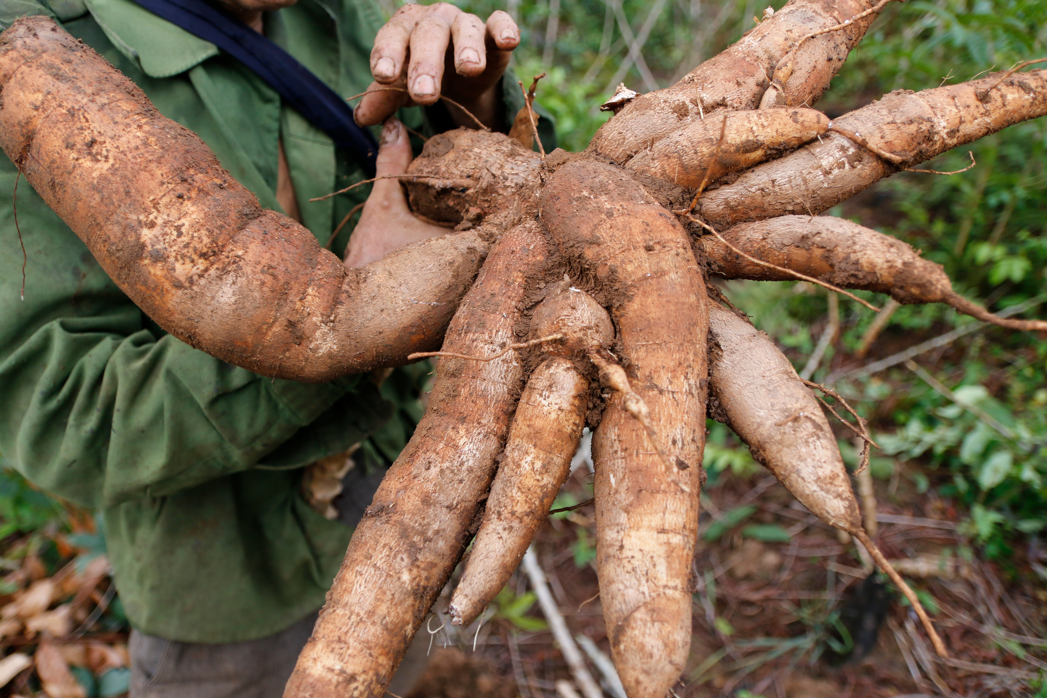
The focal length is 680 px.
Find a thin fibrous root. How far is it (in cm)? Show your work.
Pixel: (781, 268)
Opposite edges: (687, 218), (877, 312)
Apparent span = √((877 − 687)² + (312 − 218)²) = 212 px
True span ≈ 9.1 cm
Distance from the camera = focal length × true span / apparent span = 680 × 9.1 / 212 = 29.2 cm
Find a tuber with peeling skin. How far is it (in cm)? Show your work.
Pixel: (787, 432)
Opposite edges: (709, 307), (944, 655)
Apparent span = √((944 − 709)² + (655 − 307)²) = 420 px
True span ≈ 17.8 cm
Distance from the camera = focal length × true span / apparent span = 680 × 17.8 / 420 = 28.8 cm
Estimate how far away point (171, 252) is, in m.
0.287
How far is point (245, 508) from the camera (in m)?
0.426
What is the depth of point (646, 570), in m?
0.259
